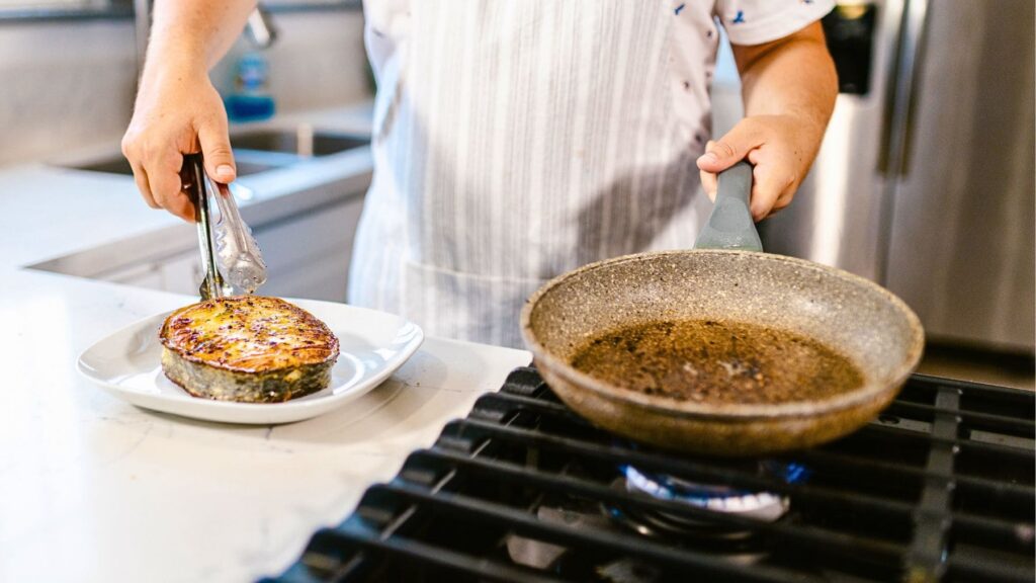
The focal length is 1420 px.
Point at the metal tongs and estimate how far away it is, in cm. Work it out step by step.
Position in the image: (222, 237)
Edge pixels: (192, 154), (242, 293)
Size in pixels = √((242 − 192)² + (293 − 154)²) = 148 px
Real size ≈ 12.1 cm
Depth = focal length × real size ÷ size in pixels = 1420 × 12.1 ÷ 148 = 116.1 cm
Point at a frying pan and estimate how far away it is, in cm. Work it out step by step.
Position in the image: (732, 300)
Edge pixels: (521, 325), (922, 343)
Size in pixels = √((922 − 521)² + (343 − 325)²) = 401 px
Real size ≈ 28.2 cm
Depth = focal length × real size ÷ size in pixels = 1420 × 28.2 ÷ 401 = 99.9 cm
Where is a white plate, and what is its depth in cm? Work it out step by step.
Position in the image: (349, 375)
Edge pixels: (88, 378), (418, 346)
Size in pixels = √((418 − 88)² + (378 − 346)²) = 332 px
Real size ≈ 25.1 cm
Depth = focal length × real size ÷ size in pixels = 1420 × 25.1 ÷ 332 = 107.4 cm
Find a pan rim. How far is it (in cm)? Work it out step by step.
Position in the image: (727, 408)
Edge pixels: (522, 339), (920, 358)
Size in pixels = √((920 − 522)² + (358 − 339)²) = 398 px
Real size ≈ 23.5 cm
Depth = focal length × real size ÷ size in pixels = 1420 × 23.5 ÷ 398 = 83.8 cm
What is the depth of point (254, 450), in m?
0.99
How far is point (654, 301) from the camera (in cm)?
105.5
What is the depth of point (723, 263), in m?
1.05
